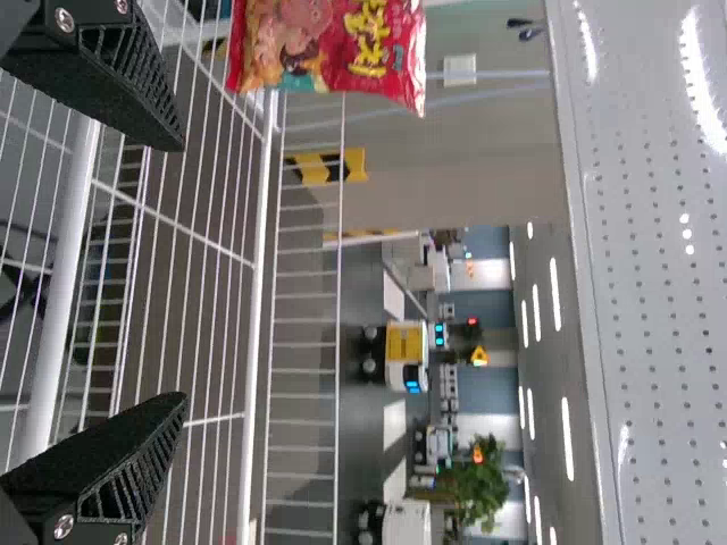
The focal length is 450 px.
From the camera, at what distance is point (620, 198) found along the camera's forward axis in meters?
0.451

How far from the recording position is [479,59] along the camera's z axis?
5.430 feet

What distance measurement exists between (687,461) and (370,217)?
1.807 m

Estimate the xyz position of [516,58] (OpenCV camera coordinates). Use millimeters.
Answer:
(538, -773, 1621)

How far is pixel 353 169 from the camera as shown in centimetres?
166.8

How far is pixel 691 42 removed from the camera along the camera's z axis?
0.475 m

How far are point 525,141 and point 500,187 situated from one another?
302mm

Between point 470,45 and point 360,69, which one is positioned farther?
point 470,45

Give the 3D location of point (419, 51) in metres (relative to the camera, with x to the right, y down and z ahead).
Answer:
(0.060, -0.259, 0.526)

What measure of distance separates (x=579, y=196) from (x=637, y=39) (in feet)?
0.647

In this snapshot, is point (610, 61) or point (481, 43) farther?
point (481, 43)

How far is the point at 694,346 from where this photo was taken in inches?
16.14

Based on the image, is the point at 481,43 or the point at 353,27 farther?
the point at 481,43

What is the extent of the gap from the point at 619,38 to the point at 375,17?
0.271 meters

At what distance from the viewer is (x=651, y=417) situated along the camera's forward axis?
0.405m

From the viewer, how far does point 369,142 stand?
66.37 inches

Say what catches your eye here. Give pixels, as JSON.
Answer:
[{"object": "leafy plant", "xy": [482, 489]}]

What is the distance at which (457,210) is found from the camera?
6.728 ft
